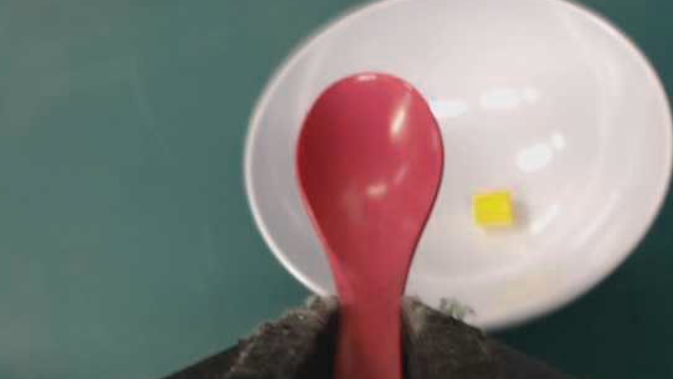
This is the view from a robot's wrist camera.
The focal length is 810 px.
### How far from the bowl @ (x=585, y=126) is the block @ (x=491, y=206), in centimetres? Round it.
Straight line: 5 centimetres.

